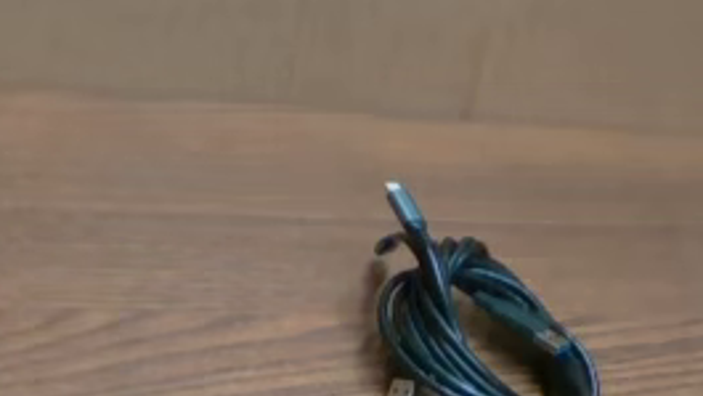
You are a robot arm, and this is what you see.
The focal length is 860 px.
distance from camera to the spot at (157,158) (millimetres)	526
camera depth of the spot at (582,224) (millimetres)	561
the spot at (415,27) depth from viewpoint (millimetres)	639
the spot at (616,91) z-depth (millimetres)	711
the spot at (590,309) camera range (millimetres)	472
camera range to the spot at (523,376) (millimetres)	408
the spot at (120,216) camera depth (millimetres)	460
